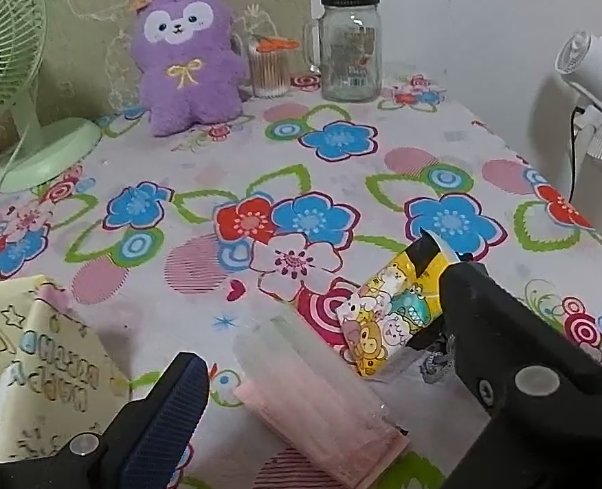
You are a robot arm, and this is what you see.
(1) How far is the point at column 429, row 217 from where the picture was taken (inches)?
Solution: 13.1 in
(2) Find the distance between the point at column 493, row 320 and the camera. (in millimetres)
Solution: 78 mm
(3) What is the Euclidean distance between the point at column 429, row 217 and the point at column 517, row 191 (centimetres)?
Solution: 9.9 cm
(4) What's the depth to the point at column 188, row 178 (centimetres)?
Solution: 41.5 cm
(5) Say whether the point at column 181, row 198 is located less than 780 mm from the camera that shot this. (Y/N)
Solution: Y
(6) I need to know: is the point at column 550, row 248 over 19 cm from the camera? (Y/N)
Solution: Y
